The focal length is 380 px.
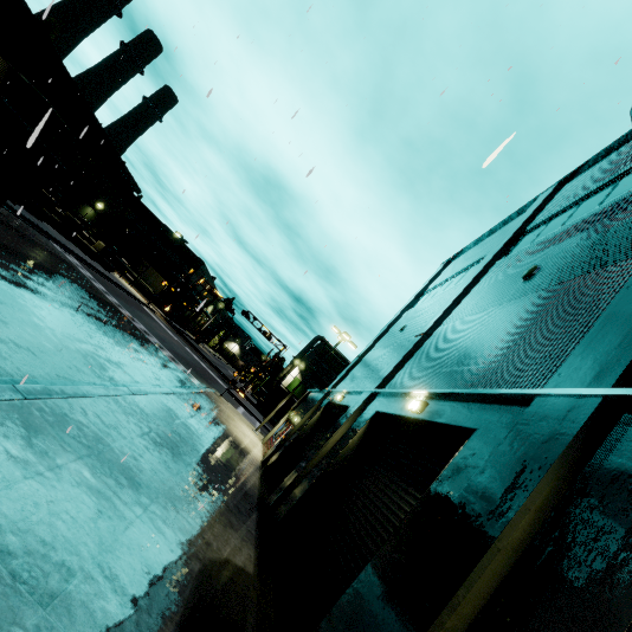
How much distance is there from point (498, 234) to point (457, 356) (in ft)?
33.0

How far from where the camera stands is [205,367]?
146 feet

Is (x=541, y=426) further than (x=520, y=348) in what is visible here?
No

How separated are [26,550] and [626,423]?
19.0 ft

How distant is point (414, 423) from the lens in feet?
26.7

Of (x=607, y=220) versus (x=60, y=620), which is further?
(x=607, y=220)

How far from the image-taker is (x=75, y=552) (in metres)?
3.88

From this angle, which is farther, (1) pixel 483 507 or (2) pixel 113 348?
(2) pixel 113 348

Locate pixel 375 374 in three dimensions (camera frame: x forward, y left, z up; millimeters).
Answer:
(14232, -2186, -2219)

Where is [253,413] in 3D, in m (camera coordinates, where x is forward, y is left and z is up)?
(42.15, 7.15, -11.13)

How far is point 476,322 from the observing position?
9.58 m

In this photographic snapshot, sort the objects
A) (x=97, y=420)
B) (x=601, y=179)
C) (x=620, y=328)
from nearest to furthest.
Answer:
(x=620, y=328)
(x=97, y=420)
(x=601, y=179)

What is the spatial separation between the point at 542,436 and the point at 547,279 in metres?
5.09

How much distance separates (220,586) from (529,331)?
664 centimetres

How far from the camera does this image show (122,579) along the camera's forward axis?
4126mm

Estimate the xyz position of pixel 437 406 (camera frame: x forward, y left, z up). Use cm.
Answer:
(738, -231, -176)

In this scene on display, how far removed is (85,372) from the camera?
966 centimetres

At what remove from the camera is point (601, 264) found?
6.68 m

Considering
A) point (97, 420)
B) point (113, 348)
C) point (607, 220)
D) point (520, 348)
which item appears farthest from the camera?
point (113, 348)

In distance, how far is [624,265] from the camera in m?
6.05

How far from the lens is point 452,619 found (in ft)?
10.4

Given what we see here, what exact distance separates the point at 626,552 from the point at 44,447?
6349 mm

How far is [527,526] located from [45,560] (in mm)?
4561
